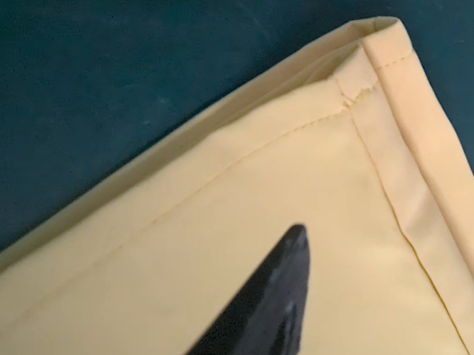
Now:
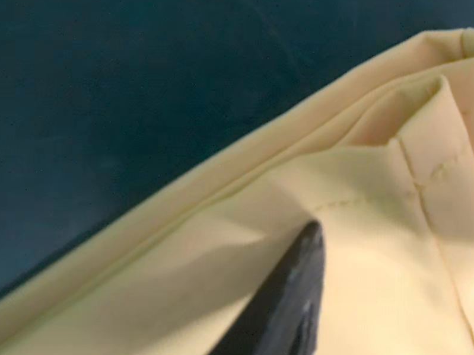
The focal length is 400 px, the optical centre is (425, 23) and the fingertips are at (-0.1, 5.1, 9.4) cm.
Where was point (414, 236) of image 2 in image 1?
[349, 142]
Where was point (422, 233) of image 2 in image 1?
[354, 139]
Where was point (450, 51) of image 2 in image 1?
[367, 30]
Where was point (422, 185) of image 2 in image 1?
[351, 107]
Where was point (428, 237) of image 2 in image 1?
[358, 142]
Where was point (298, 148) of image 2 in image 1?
[273, 93]
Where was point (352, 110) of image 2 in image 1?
[307, 69]
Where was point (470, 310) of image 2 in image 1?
[390, 194]
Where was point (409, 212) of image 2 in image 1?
[344, 124]
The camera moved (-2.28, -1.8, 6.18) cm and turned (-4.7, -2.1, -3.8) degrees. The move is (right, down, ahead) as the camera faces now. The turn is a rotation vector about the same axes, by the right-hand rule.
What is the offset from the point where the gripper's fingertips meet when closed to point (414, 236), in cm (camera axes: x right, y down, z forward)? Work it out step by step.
Match in image 1: (349, 142)
Lens distortion: small
Without the rotation = (349, 142) rotated by (4.7, 2.1, 3.8) degrees = (359, 102)
Shift in y = 102 - 236 = -134 px
Pixels from centre = 102 - 23 = 79 px
Depth = (focal length × move down - pixels from centre × move ahead) / shift = (400 × (-1.8) - 79 × 6.18) / (-134) = (-720 - 488.22) / (-134) = -1208.22 / (-134) = 9.0 cm
Right of the camera ≈ -0.2 cm
Down from the camera ≈ 4.5 cm
Offset = (right, down, depth) - fingertips = (-0.2, 4.5, 9.0) - (-0.1, 5.1, 9.4) = (-0.1, -0.6, -0.4) cm
Is that point where the fingertips would close? yes
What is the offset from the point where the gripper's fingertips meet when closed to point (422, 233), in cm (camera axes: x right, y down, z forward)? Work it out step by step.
Match in image 1: (354, 139)
Lens distortion: small
Without the rotation = (354, 139) rotated by (4.7, 2.1, 3.8) degrees = (364, 99)
Shift in y = 99 - 233 = -134 px
Pixels from centre = 99 - 23 = 76 px
Depth = (focal length × move down - pixels from centre × move ahead) / shift = (400 × (-1.8) - 76 × 6.18) / (-134) = (-720 - 469.68) / (-134) = -1189.68 / (-134) = 8.9 cm
Right of the camera ≈ -0.1 cm
Down from the camera ≈ 4.4 cm
Offset = (right, down, depth) - fingertips = (-0.1, 4.4, 8.9) - (-0.1, 5.1, 9.4) = (0.0, -0.7, -0.5) cm
Is that point where the fingertips would close? yes
